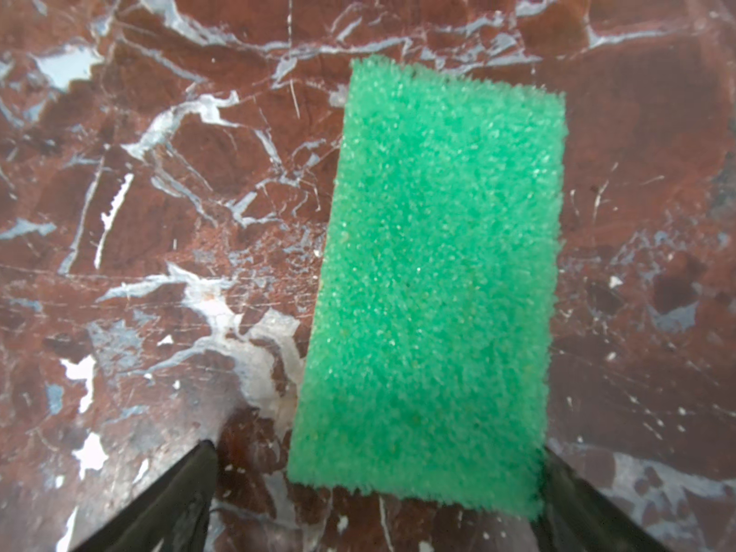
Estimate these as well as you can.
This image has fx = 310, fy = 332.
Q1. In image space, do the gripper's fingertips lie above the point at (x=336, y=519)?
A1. yes

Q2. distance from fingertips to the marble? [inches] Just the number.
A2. 5.1

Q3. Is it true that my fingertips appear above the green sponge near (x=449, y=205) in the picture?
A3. no

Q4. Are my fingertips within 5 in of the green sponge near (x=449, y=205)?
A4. yes

